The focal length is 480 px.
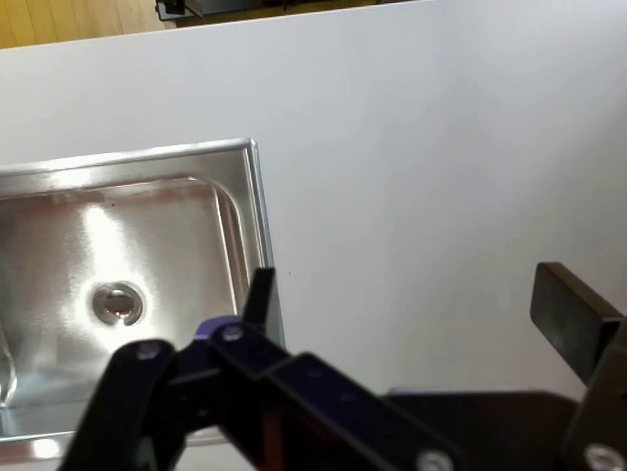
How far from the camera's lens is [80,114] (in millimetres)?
488

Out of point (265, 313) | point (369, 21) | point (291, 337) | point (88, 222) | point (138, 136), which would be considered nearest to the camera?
point (265, 313)

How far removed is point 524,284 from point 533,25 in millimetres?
272

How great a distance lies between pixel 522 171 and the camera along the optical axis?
1.645 ft

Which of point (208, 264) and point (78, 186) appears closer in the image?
point (78, 186)

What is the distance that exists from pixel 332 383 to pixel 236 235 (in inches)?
18.18

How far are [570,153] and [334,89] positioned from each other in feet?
0.84

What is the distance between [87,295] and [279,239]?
306mm

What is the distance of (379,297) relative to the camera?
54.5 centimetres

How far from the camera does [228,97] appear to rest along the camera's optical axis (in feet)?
1.58

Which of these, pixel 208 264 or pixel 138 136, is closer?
pixel 138 136

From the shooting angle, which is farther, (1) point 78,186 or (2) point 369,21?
(1) point 78,186

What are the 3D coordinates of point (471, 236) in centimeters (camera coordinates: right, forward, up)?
(17.4, 52.3, -0.1)

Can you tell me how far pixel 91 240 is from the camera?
0.62 meters

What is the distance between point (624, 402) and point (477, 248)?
1.525ft

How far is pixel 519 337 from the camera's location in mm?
558

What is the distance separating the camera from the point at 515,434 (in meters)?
0.08

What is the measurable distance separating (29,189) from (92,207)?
0.10 metres

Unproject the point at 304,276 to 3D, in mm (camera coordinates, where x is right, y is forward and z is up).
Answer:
(-10, 538, -46)

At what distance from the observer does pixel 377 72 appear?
0.47 meters

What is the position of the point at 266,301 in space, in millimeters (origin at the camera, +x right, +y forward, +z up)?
(-13, 134, -18)

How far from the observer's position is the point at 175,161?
49.9 centimetres

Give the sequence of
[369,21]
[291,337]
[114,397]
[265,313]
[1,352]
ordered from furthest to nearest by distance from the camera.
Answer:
[1,352] > [291,337] > [369,21] > [265,313] > [114,397]
